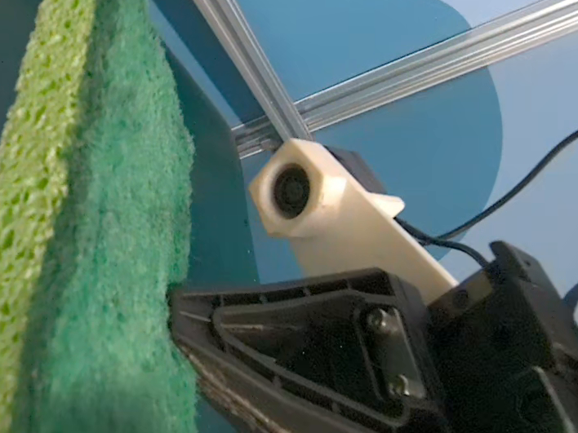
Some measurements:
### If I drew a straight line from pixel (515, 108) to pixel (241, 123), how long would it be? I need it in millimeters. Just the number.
330

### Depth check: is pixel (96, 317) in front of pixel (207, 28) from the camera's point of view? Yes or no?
yes

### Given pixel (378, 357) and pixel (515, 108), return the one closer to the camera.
pixel (378, 357)

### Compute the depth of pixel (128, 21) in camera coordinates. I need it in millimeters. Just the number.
128

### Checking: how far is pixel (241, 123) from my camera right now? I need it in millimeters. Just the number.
792

